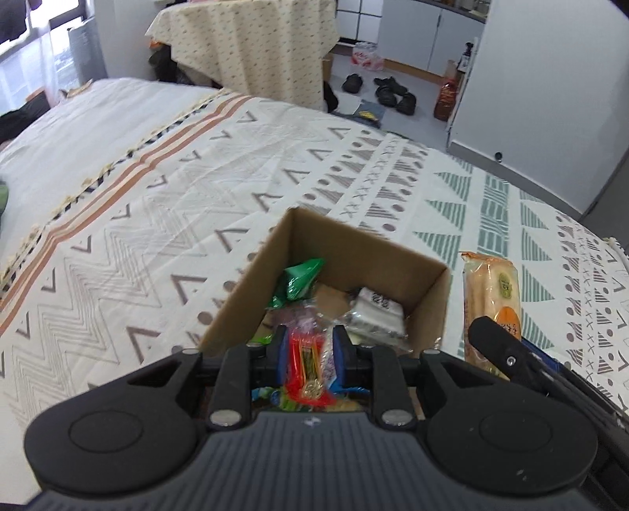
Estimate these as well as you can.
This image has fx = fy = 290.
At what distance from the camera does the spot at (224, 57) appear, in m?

0.594 metres

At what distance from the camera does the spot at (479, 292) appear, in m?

0.155 metres

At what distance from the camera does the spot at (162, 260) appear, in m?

0.317 metres

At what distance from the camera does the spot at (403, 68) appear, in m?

1.997 metres

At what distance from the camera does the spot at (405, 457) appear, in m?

0.046 metres

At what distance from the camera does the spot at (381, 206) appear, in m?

0.403 metres

